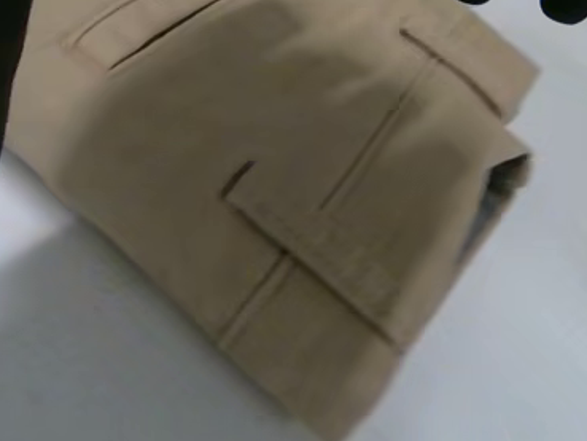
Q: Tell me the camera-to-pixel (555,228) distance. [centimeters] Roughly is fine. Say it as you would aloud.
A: Twenty-nine centimetres
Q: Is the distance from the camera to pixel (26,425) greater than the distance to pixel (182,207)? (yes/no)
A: No
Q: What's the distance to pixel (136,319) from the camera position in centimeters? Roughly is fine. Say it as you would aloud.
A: Seventeen centimetres
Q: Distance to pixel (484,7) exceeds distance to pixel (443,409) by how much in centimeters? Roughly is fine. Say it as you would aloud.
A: Twenty-four centimetres
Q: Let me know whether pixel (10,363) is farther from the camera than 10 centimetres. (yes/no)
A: Yes
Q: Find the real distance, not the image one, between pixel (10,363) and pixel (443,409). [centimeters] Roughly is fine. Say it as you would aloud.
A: Twelve centimetres
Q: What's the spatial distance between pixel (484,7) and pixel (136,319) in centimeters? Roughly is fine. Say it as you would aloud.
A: Thirty-seven centimetres
